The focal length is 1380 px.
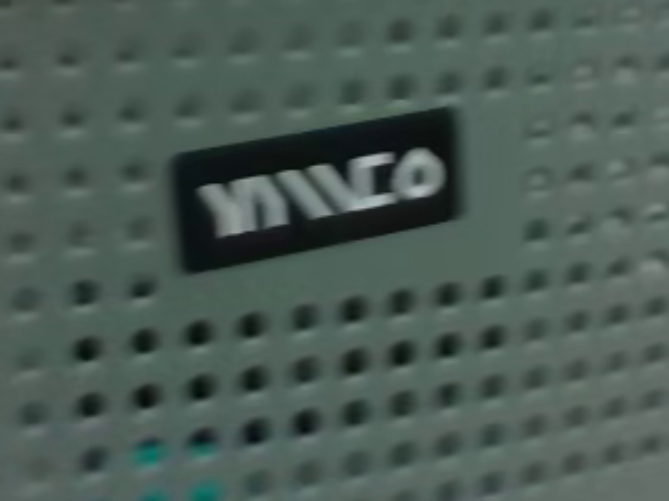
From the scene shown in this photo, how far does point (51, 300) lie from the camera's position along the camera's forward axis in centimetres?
23.8

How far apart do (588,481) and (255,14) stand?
126 mm

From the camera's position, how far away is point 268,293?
0.254 m

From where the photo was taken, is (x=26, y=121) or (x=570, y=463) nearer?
(x=26, y=121)

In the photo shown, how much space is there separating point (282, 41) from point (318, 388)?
6.6 centimetres

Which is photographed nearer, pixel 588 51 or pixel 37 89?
pixel 37 89

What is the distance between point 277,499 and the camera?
0.264 meters

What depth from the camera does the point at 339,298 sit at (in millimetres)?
260

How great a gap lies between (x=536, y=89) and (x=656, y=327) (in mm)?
62

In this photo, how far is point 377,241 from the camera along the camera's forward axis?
0.261 m

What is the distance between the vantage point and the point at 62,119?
232mm

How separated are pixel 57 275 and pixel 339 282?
5.3cm

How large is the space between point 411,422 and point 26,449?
76 mm

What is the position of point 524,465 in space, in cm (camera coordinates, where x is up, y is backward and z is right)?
(-4.5, -28.8, 3.9)

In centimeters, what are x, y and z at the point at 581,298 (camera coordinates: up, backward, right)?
(-1.0, -28.6, 5.1)

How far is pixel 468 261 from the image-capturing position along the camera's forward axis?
0.889 ft

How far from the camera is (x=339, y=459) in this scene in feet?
0.877

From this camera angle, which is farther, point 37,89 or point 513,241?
point 513,241

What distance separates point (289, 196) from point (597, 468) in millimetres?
97

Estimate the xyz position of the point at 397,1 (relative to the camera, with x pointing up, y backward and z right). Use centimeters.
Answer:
(4.6, -25.3, 1.2)

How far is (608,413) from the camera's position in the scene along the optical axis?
0.296 metres
